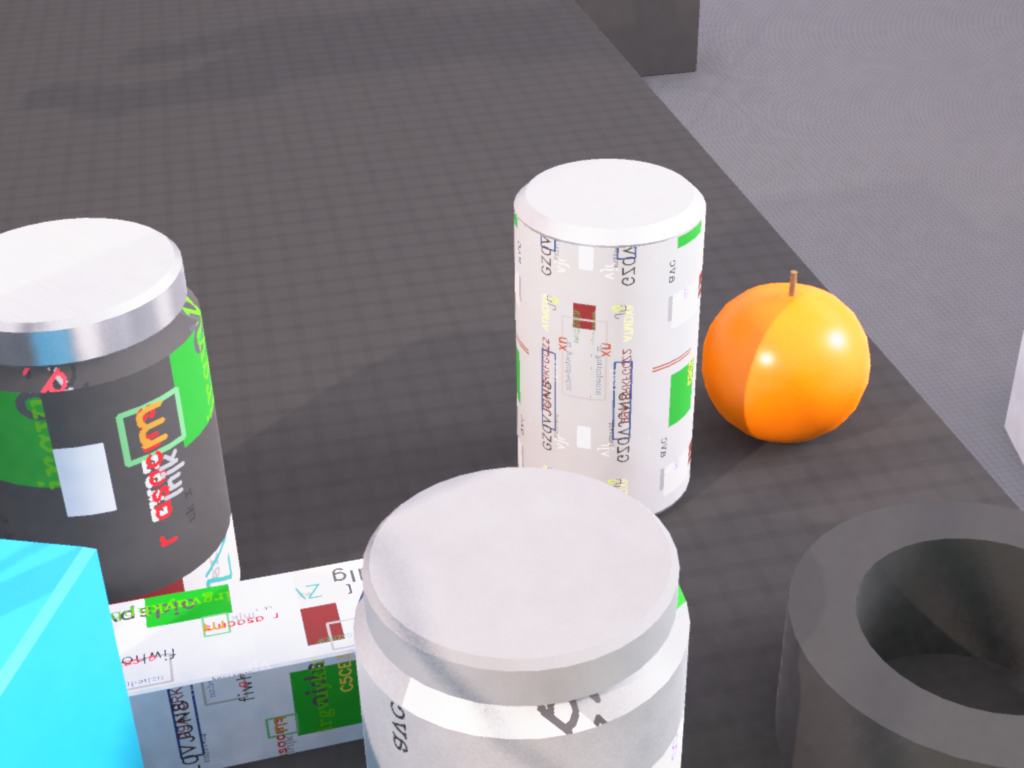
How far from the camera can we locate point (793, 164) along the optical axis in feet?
10.006

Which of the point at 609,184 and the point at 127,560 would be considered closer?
the point at 127,560

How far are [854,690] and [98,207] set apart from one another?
53.5cm

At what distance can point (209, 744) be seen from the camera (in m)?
0.423

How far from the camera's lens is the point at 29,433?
412 millimetres

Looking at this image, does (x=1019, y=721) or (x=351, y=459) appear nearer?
(x=1019, y=721)

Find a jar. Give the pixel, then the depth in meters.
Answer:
[521, 628], 0.334 meters

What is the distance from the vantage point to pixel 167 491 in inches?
17.24

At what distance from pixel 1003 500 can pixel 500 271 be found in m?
0.273

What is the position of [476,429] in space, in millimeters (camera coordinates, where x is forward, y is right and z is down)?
(584, -15, 19)

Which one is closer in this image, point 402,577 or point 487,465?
point 402,577

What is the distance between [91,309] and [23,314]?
0.062 ft

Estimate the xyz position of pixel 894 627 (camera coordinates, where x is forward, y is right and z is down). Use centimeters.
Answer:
(45.7, 12.3, 7.8)

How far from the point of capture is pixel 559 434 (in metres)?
0.508

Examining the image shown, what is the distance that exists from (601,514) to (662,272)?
12.7cm

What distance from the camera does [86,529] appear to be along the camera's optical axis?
43.0 cm

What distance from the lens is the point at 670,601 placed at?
344mm

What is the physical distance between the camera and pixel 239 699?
417 millimetres
